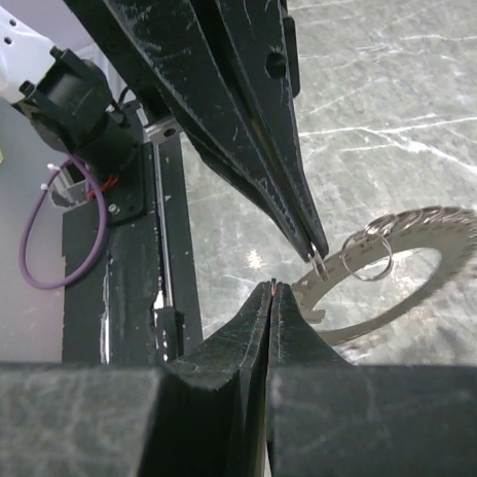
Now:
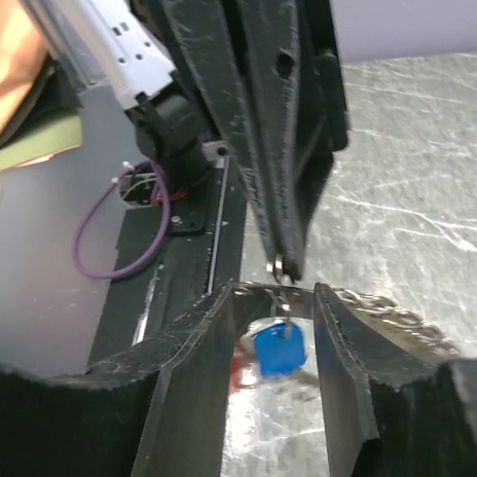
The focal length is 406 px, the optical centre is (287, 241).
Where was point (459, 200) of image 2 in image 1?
[400, 102]
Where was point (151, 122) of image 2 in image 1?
[48, 113]
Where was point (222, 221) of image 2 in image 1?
[164, 196]
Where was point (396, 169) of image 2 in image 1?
[328, 88]
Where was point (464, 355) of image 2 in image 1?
[436, 260]
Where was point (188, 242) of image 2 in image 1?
[133, 227]
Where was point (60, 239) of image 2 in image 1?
[5, 262]
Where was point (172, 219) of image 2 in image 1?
[109, 209]
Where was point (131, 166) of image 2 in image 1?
[56, 167]
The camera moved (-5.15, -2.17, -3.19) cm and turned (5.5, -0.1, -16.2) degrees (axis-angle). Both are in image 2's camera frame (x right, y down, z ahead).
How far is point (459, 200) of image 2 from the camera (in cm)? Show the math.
Match in image 1: (400, 102)
Lens distortion: small
With the camera's turn undone = (400, 102) rotated by (-5.5, 0.1, 16.2) degrees = (426, 180)
Shift in x = 426 − 459 = -33 px
Pixels from centre = 426 − 287 = 139 px
Depth = (focal length × move right − pixels from centre × move ahead) ÷ shift = (406 × (-5.15) − 139 × (-3.19)) ÷ (-33) = (-2090.9 − (-443.41)) ÷ (-33) = -1647.49 ÷ (-33) = 49.9 cm
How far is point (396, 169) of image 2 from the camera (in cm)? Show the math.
Match in image 1: (328, 88)
Lens distortion: small
With the camera's turn undone = (328, 88) rotated by (-5.5, 0.1, 16.2) degrees = (362, 147)
Shift in x = 362 − 396 = -34 px
Pixels from centre = 362 − 287 = 75 px
Depth = (focal length × move right − pixels from centre × move ahead) ÷ shift = (406 × (-5.15) − 75 × (-3.19)) ÷ (-34) = (-2090.9 − (-239.25)) ÷ (-34) = -1851.65 ÷ (-34) = 54.5 cm
